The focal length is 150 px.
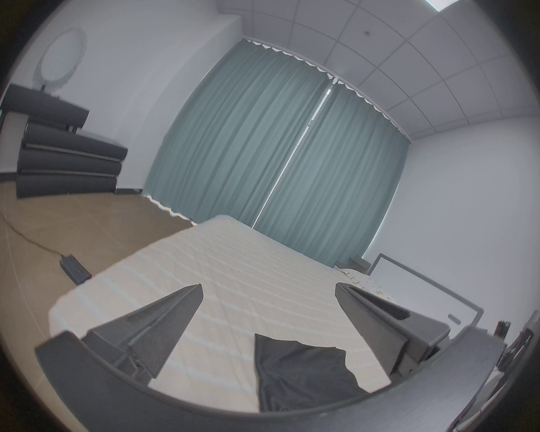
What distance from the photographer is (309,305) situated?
61.1 centimetres

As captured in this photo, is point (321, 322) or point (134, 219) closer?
point (321, 322)

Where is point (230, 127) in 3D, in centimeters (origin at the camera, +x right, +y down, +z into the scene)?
(-47.5, -110.1, 161.0)

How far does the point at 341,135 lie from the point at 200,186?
197.3cm

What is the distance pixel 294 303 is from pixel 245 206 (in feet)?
4.369

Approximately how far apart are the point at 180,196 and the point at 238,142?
999mm

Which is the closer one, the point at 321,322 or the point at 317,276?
the point at 321,322

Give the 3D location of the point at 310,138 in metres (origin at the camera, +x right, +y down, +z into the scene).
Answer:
(0.527, -0.990, 1.686)

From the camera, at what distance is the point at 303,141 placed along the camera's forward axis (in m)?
1.684

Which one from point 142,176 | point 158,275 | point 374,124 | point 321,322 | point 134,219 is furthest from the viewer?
point 374,124

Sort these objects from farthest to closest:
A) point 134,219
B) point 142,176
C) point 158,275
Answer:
1. point 142,176
2. point 134,219
3. point 158,275

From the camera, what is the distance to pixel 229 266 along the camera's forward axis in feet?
2.007

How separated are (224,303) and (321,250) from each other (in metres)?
1.756

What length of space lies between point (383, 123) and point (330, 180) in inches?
57.80

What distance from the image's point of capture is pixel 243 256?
2.564 feet

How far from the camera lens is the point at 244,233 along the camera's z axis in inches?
47.03

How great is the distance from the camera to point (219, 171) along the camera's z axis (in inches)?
65.95

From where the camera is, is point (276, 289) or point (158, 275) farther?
point (276, 289)

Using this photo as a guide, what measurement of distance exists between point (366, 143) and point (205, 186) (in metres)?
2.308

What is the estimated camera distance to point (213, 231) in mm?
875

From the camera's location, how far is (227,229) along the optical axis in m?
1.074

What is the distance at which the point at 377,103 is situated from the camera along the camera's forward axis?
1585mm

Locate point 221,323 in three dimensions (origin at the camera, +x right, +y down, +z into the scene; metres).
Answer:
(-0.123, 0.277, 0.315)
